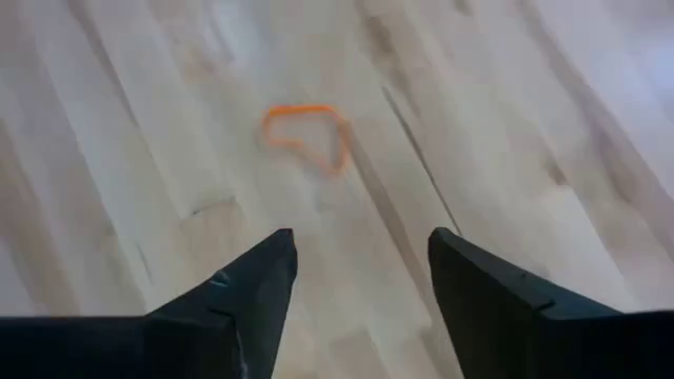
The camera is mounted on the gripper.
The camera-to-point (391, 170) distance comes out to 24.7 cm.
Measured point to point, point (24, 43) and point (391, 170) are 29.7 cm apart.
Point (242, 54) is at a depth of 25.8 cm.
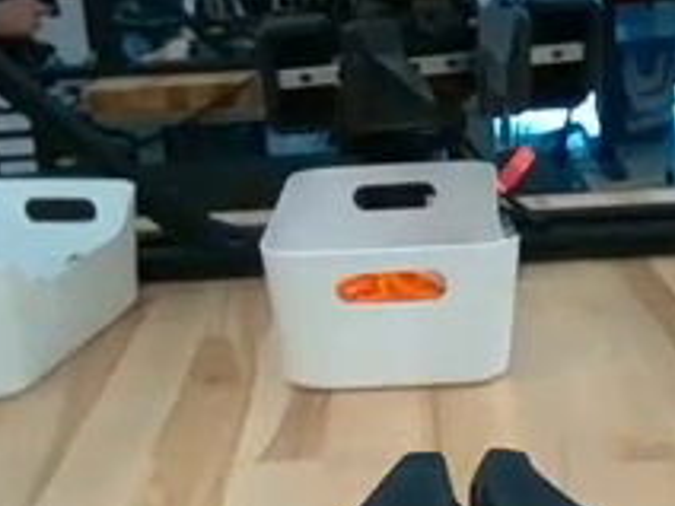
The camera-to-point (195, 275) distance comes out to 77.4 cm.
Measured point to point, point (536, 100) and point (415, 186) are 15.6 cm apart.
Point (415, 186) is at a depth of 72.7 cm.
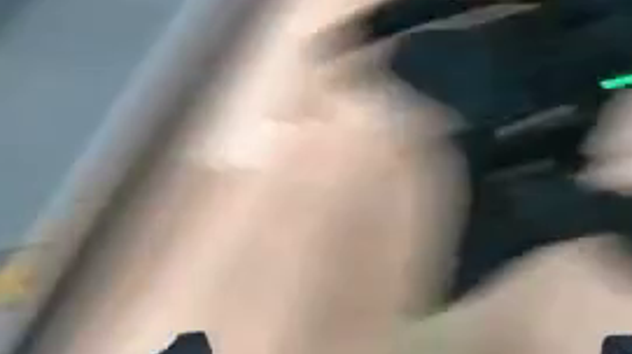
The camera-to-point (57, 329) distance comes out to 43.2 cm.
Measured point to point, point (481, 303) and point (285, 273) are 11.6 cm apart.
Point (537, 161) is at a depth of 31.0 cm.
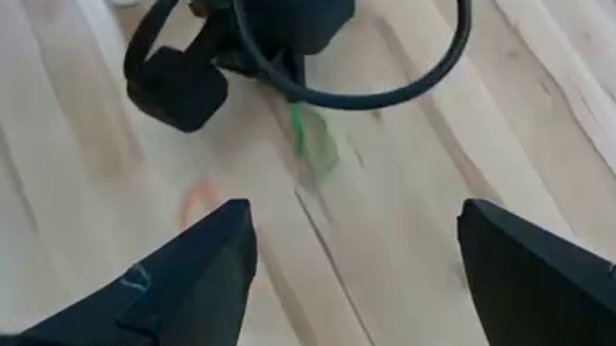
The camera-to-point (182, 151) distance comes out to 39.7 cm.
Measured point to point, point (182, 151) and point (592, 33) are 35.4 cm apart.
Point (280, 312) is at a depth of 37.6 cm.
